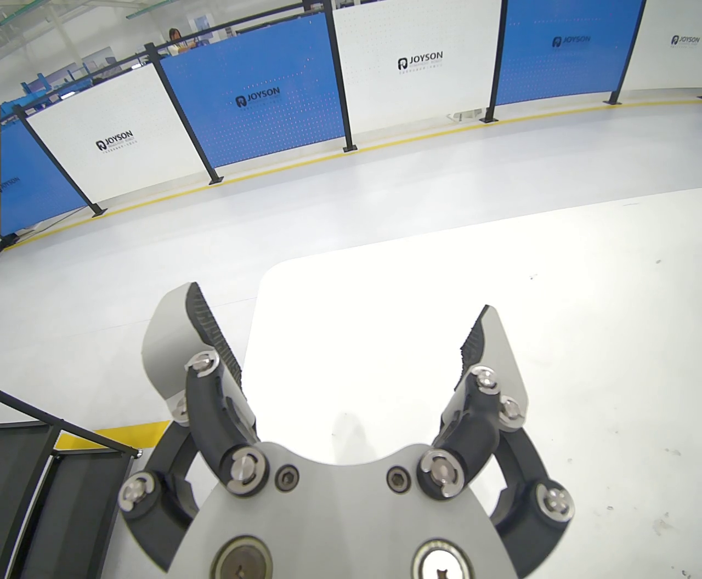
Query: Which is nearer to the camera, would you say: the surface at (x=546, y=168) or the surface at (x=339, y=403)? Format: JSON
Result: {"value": "surface at (x=339, y=403)"}
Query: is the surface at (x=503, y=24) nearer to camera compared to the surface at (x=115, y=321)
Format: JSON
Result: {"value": false}
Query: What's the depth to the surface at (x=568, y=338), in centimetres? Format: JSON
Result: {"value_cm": 27.5}
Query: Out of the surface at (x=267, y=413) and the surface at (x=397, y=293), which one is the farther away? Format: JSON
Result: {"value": "surface at (x=397, y=293)"}
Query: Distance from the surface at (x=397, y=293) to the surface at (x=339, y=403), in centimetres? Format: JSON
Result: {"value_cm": 16.3}
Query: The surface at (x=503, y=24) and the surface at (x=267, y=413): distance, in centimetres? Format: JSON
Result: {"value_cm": 324.1}
